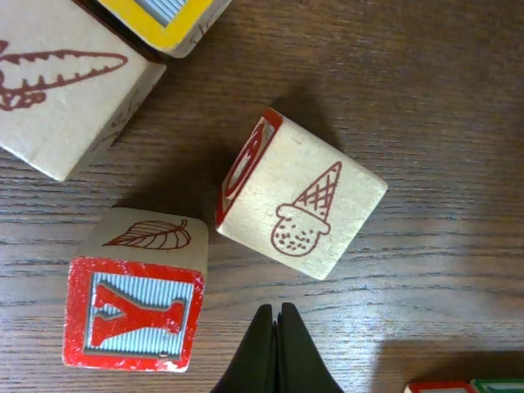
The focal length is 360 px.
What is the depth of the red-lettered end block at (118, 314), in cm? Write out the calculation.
Real span ≈ 2.9 cm
Edges: (67, 310), (196, 321)
Span in the image = sqrt((196 - 67)^2 + (321 - 310)^2) = 129 px
Depth = focal length * real span / span in the image = 360 * 2.9 / 129 = 8.1 cm
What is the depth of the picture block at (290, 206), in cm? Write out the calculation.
Real span ≈ 2.9 cm
Edges: (262, 253), (329, 145)
Span in the image = sqrt((329 - 262)^2 + (253 - 145)^2) = 127 px
Depth = focal length * real span / span in the image = 360 * 2.9 / 127 = 8.2 cm
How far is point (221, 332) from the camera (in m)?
0.125
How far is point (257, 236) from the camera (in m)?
0.082
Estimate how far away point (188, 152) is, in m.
0.103
